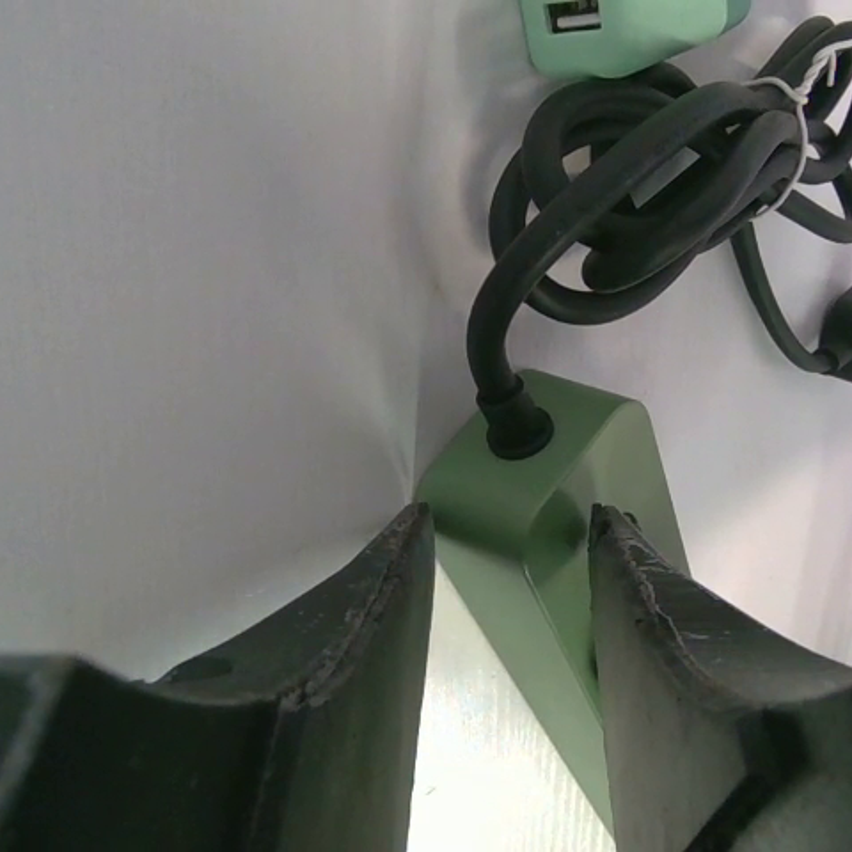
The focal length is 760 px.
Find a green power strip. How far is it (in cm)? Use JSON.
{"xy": [606, 43], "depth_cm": 14.1}
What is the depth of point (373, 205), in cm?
12.7
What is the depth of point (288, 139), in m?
0.112
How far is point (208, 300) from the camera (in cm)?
10.9
